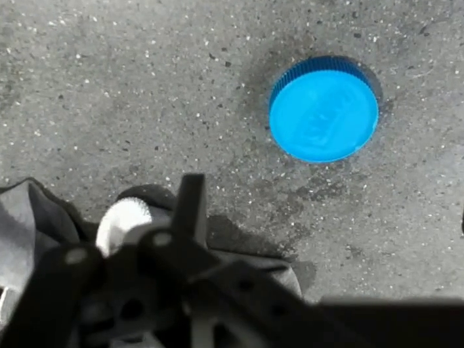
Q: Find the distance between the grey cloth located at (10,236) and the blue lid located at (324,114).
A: Roughly 240 millimetres in a straight line.
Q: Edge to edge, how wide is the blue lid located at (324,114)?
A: About 72 millimetres.
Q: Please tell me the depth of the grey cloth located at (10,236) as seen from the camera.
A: Close to 348 millimetres.
